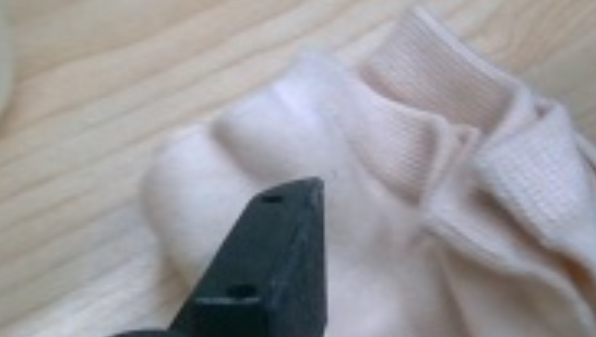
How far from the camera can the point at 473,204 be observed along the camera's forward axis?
109 millimetres

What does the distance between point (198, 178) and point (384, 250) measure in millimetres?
33

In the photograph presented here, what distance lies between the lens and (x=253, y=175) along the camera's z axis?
0.400ft

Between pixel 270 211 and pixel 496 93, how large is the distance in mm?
64

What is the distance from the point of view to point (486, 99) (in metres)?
0.14

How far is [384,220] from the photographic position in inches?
4.95

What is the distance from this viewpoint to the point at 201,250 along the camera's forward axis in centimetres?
11.6

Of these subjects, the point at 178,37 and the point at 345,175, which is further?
the point at 178,37

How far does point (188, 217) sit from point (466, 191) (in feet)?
0.15

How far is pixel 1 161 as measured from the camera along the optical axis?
0.17 meters

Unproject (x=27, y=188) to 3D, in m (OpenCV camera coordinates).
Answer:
(-0.057, 0.004, 0.162)

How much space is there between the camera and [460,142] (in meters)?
0.13

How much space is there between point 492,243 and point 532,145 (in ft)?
0.06

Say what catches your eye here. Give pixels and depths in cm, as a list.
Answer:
- cloth (430, 296): 11.6 cm

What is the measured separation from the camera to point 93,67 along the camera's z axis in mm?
183

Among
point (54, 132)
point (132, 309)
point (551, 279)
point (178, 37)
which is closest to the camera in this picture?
point (551, 279)

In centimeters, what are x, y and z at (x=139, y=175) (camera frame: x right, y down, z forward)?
(-3.5, 0.2, 16.7)

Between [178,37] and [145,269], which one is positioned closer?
[145,269]
